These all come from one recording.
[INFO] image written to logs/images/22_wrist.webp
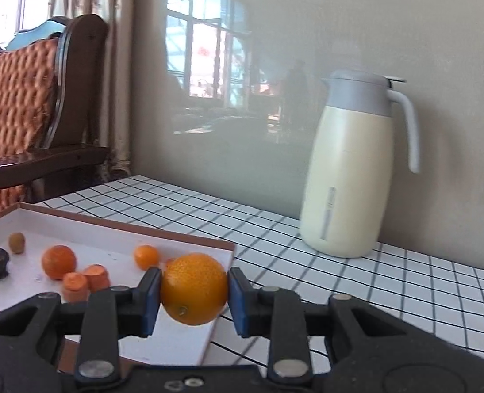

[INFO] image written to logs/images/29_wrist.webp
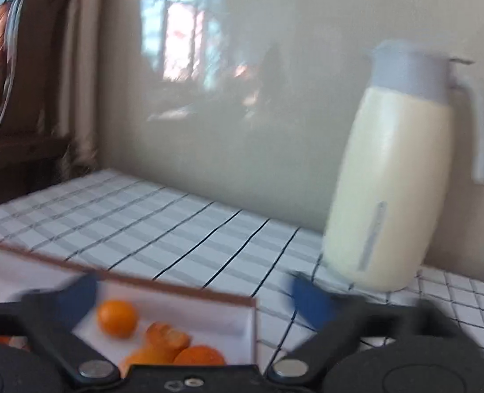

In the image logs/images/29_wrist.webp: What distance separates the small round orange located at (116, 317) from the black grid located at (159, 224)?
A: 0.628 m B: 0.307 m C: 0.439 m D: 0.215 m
D
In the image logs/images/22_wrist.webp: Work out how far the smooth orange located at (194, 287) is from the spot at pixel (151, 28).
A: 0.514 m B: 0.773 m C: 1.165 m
B
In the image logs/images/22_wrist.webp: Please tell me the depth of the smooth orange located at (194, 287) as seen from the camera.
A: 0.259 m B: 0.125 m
B
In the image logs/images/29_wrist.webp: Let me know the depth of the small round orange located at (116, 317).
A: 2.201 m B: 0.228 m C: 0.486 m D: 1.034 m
B
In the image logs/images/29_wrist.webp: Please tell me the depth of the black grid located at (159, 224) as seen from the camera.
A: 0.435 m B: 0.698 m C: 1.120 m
A
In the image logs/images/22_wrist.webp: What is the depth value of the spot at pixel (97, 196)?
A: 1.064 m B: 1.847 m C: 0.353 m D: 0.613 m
D
